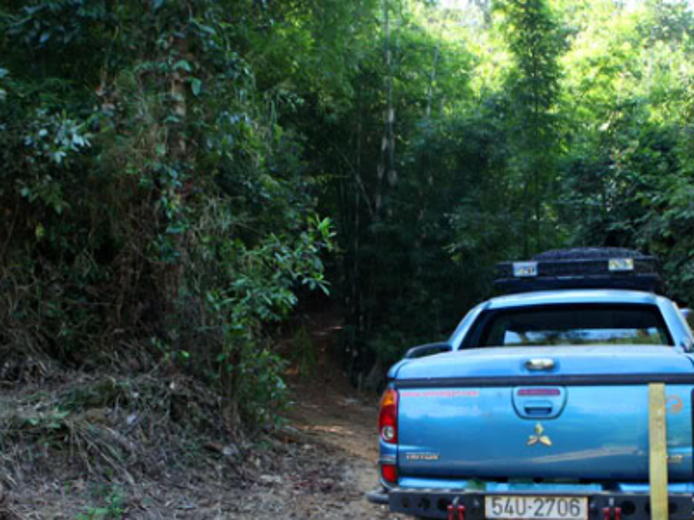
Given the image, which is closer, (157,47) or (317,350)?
(157,47)

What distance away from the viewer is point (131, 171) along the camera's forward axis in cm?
708

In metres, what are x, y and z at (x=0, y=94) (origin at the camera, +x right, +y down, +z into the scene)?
(-2.41, -1.15, 6.24)

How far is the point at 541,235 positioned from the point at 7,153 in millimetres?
9839

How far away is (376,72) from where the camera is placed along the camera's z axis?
14.9 meters

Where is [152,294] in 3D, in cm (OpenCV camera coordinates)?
(-170, 31, 760)

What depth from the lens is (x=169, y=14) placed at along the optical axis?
7620mm

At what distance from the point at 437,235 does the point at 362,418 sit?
3.46 metres

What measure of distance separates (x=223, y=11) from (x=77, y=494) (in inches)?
196

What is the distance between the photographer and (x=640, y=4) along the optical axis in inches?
952

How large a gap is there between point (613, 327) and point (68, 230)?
4.73m

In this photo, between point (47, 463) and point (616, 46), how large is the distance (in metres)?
15.2

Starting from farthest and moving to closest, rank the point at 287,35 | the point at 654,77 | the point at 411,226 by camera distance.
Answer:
the point at 654,77 → the point at 411,226 → the point at 287,35

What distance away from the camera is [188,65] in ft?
24.9

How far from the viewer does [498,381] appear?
12.4ft

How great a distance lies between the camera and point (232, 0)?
8.75 metres

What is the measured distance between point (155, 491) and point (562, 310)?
10.4 ft

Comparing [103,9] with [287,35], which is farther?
[287,35]

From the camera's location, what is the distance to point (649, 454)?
3.47 m

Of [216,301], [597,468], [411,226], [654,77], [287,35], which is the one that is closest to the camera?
[597,468]

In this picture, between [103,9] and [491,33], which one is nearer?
[103,9]

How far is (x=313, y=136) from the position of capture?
51.4 ft

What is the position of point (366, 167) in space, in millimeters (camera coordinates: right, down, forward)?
(376, -1692, 15677)
